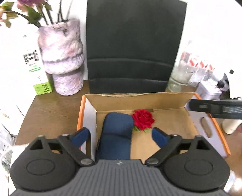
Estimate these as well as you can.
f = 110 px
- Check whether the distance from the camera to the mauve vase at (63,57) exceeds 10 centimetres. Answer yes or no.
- Yes
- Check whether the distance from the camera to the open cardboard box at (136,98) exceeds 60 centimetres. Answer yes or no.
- No
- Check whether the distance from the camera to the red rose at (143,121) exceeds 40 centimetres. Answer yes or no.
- No
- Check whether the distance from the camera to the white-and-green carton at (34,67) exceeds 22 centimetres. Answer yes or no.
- Yes
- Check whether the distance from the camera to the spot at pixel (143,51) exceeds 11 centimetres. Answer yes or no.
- Yes
